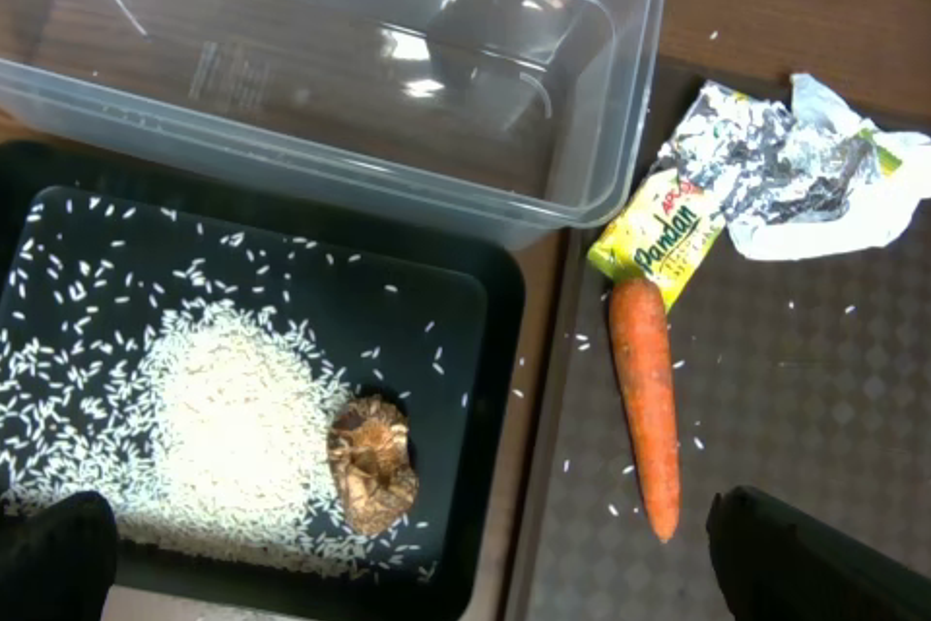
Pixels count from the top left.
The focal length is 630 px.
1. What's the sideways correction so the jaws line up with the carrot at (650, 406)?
Right 0.120 metres
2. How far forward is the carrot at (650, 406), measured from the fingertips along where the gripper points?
0.193 metres
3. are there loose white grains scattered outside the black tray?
Yes, some grains are scattered outside it.
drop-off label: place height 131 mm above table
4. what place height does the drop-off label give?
131 mm above the table
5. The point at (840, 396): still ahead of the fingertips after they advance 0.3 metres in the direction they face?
No
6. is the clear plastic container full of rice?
No, it looks empty apart from maybe a few stray grains.
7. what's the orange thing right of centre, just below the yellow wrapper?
a carrot
